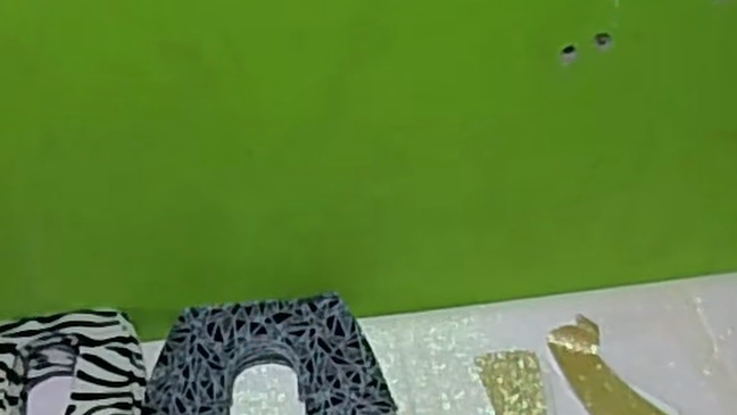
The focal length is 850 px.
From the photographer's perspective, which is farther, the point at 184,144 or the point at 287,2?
the point at 184,144

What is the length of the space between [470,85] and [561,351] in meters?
0.262

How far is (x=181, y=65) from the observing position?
0.615 m

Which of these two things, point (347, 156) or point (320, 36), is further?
point (347, 156)

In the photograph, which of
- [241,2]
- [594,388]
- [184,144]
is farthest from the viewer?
[594,388]

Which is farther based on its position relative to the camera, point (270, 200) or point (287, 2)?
point (270, 200)

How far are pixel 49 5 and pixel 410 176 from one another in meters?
0.309

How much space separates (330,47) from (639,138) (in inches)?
10.47

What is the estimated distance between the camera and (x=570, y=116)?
2.258 ft

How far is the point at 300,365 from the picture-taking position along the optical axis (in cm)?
73.3

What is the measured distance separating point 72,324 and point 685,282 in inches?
22.16

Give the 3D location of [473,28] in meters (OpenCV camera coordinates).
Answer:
(0.077, -0.131, 0.632)

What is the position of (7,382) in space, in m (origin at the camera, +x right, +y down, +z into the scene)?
(-0.299, 0.145, 0.691)

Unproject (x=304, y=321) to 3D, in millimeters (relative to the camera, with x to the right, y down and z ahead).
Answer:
(-57, 101, 757)

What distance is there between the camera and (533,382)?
0.746 m

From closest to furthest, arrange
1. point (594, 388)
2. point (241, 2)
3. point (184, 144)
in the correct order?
point (241, 2), point (184, 144), point (594, 388)

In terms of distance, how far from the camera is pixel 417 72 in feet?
2.128

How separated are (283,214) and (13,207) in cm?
21.9

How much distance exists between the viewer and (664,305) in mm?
802

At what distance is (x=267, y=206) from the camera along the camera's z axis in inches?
28.05

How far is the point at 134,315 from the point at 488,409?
327 millimetres

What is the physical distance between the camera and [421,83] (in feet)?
2.153

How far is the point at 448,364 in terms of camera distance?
30.00 inches
